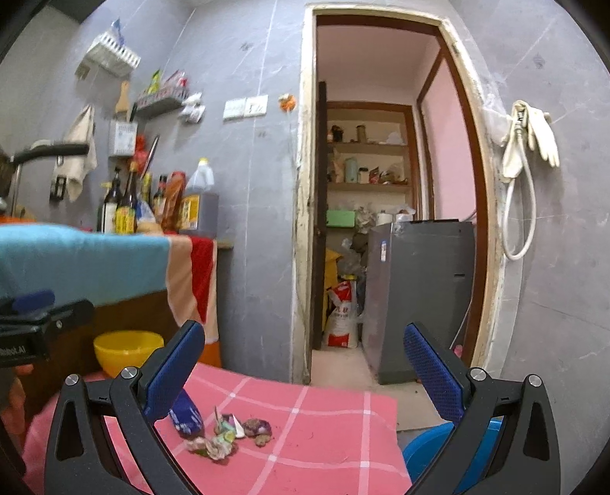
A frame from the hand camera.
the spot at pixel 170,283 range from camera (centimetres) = 44
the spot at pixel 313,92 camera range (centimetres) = 71
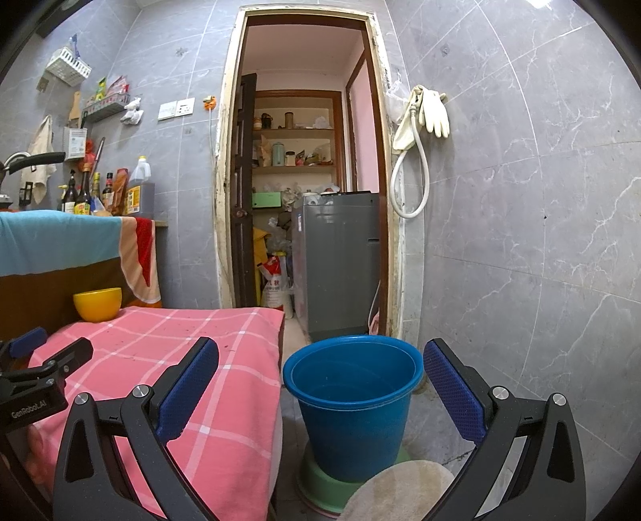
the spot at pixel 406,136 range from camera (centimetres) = 75
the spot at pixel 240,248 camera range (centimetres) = 159
